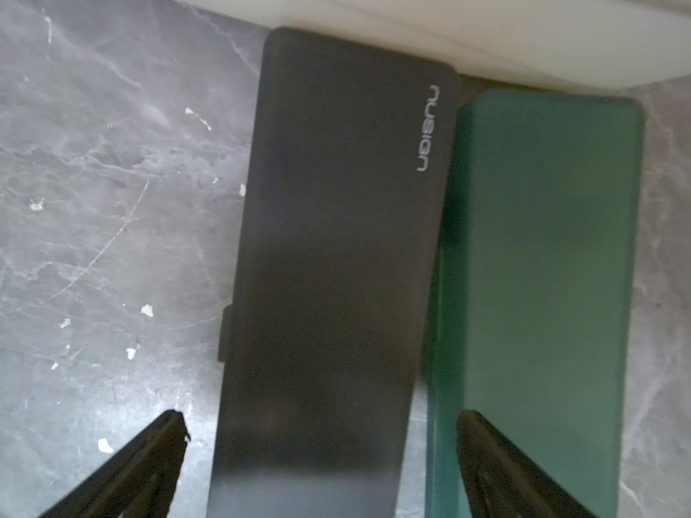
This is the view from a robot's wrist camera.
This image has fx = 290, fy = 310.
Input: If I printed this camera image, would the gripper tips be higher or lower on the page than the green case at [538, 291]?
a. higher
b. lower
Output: b.
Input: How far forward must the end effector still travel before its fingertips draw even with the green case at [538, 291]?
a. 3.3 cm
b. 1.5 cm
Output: a.
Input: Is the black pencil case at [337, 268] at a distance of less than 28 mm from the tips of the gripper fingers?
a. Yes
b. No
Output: b.
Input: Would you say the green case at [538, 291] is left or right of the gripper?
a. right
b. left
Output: a.
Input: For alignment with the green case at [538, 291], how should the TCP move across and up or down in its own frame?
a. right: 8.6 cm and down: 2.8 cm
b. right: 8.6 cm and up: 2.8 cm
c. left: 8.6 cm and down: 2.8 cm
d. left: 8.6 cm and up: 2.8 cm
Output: b.
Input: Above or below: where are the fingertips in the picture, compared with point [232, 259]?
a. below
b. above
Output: a.
